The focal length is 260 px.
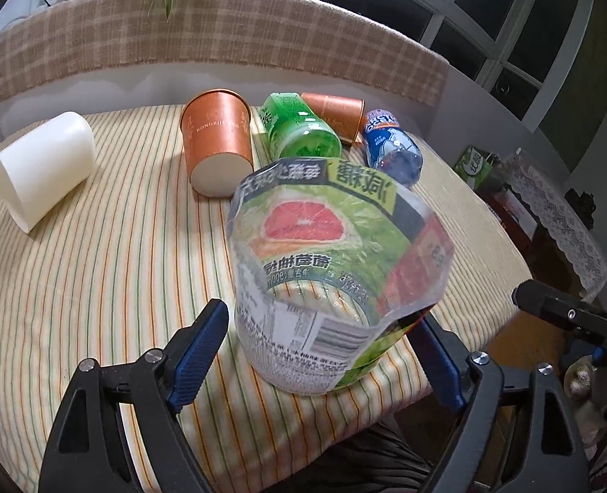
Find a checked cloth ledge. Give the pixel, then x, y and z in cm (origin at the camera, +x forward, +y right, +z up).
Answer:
(230, 34), at (26.7, -11.1, 30.5)

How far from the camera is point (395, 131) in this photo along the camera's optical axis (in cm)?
27.4

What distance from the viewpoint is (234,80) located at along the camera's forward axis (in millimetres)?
337

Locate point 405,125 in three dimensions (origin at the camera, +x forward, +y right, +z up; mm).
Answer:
(532, 241, 287)

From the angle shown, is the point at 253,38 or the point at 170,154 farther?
the point at 253,38

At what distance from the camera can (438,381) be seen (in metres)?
0.072

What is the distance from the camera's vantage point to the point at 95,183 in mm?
178

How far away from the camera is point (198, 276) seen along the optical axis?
0.161 m

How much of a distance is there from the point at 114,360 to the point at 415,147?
335 mm

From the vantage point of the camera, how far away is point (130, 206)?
0.577ft

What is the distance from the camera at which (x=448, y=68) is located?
1.341 ft

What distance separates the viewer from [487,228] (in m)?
0.326

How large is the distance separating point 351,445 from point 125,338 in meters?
0.290

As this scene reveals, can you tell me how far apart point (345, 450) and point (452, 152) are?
0.819 metres

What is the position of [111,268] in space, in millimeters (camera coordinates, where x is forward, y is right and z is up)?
(141, -132, -17)

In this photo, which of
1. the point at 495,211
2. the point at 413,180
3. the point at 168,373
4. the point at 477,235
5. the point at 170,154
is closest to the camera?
the point at 168,373

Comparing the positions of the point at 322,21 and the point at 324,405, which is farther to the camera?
the point at 322,21

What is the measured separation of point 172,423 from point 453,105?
29.33 inches

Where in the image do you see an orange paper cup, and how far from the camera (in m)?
(219, 142), 0.173 m

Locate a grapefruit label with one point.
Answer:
(313,239)

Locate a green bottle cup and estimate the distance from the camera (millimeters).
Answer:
[301,128], 207 millimeters

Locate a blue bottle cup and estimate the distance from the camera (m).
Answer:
[391, 147], 0.258 m

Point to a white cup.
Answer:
[45, 168]
